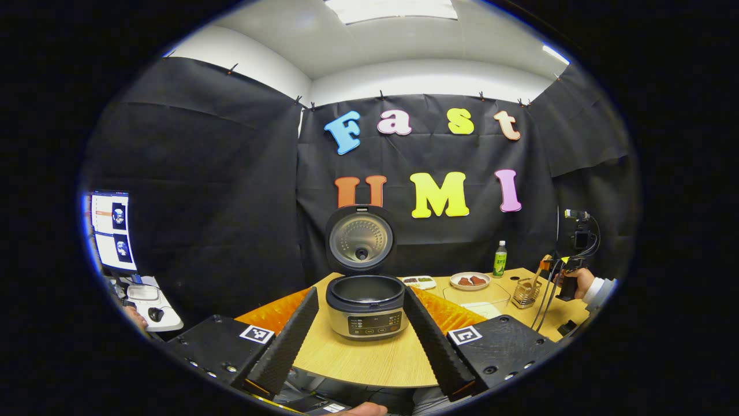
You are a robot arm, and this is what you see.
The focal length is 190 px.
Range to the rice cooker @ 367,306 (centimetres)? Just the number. 35.8
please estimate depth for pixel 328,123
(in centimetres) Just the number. 115.0
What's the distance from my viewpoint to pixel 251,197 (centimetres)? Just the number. 82.6
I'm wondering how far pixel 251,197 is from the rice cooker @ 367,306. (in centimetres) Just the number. 84.1
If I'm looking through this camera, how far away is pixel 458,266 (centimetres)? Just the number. 95.9
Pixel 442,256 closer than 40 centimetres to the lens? No
